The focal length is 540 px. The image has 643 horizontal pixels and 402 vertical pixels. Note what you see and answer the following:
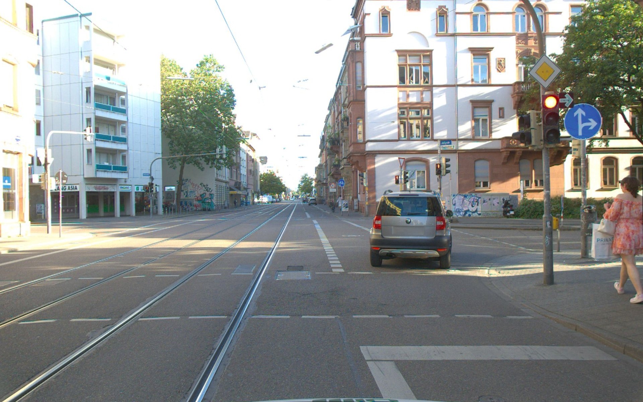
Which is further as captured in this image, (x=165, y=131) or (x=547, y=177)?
(x=165, y=131)

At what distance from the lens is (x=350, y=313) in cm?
737

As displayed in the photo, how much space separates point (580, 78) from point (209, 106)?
47.6 m

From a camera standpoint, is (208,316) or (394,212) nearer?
(208,316)

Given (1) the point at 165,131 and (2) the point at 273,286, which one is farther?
(1) the point at 165,131

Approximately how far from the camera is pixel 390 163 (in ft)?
139

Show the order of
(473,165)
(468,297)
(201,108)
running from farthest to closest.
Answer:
(201,108), (473,165), (468,297)

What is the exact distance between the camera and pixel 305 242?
18.8 meters

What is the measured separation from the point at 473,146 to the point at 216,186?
1757 inches

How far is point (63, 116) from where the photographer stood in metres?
51.6

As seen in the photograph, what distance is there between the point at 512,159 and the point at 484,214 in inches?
274

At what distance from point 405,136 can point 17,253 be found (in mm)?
30689

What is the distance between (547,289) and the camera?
29.5 ft

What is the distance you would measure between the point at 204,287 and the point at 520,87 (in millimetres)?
37750

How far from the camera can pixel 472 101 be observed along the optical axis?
139 feet

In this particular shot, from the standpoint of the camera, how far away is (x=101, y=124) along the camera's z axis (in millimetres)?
53476

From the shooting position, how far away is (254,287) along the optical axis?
31.6ft

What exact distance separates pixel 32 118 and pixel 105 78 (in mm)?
29685

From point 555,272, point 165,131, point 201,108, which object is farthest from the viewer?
point 165,131

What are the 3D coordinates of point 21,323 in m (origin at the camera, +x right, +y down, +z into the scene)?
(-3.94, 1.54, 6.98)

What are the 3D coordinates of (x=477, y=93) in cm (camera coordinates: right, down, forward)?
(1181, -776, 4246)

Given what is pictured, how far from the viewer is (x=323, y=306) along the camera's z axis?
7826 millimetres

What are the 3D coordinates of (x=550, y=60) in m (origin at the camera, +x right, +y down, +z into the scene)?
(3.84, -2.24, 9.28)
